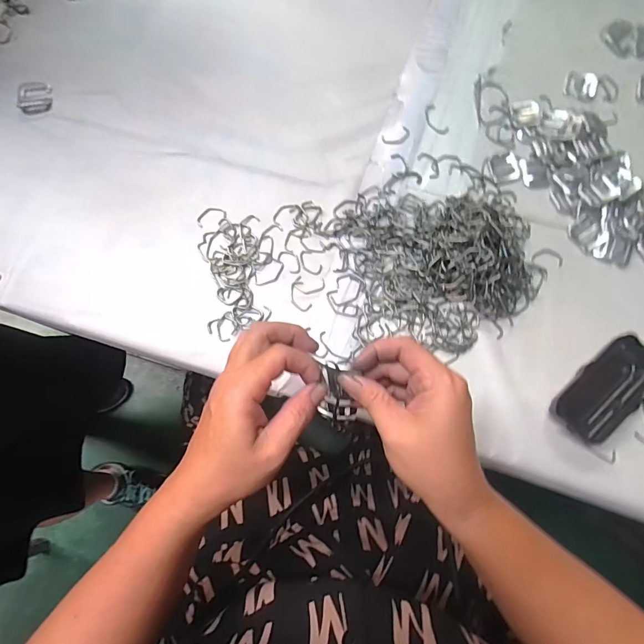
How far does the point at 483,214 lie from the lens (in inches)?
16.29

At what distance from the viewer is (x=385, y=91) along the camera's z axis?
494 mm

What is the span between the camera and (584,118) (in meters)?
0.47

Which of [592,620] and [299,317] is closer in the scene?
[592,620]

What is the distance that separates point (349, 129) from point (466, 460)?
1.298 ft

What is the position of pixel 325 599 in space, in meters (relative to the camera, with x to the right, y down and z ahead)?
(0.002, 0.181, 0.263)

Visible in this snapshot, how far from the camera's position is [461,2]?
1.759 ft

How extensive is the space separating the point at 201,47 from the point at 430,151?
0.33m

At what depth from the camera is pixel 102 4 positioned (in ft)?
1.82

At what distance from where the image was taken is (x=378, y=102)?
491mm

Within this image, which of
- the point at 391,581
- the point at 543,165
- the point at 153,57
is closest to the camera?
the point at 391,581

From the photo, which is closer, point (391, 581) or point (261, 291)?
point (391, 581)

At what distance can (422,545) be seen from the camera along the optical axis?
36.3cm

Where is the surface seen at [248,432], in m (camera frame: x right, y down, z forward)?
(-0.045, 0.067, 0.247)

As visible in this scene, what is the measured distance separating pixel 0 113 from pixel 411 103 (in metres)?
0.51

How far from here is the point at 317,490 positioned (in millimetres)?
476

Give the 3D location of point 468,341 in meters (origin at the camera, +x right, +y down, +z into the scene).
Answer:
(0.147, 0.020, 0.409)

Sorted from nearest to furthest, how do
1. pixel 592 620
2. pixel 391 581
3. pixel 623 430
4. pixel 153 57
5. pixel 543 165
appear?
pixel 592 620
pixel 391 581
pixel 623 430
pixel 543 165
pixel 153 57

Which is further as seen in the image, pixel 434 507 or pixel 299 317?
pixel 299 317

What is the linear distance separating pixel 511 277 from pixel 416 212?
0.399 ft

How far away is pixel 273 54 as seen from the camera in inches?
20.80

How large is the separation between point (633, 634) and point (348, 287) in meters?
0.33

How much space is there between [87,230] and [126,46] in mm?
260
